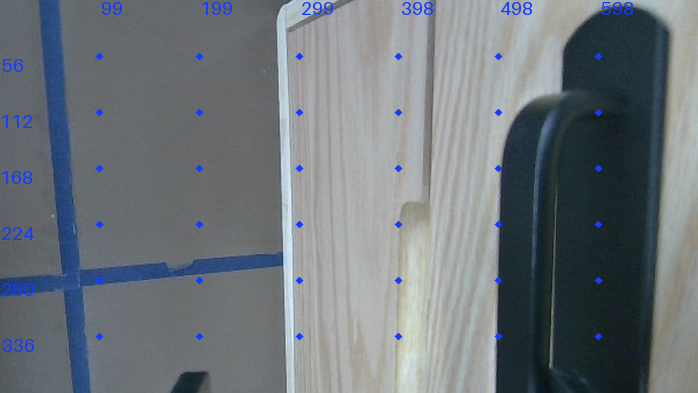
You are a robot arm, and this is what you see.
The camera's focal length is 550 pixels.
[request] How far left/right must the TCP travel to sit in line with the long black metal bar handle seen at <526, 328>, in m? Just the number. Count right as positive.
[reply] 0.036
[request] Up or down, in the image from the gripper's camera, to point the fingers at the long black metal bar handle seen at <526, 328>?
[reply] up
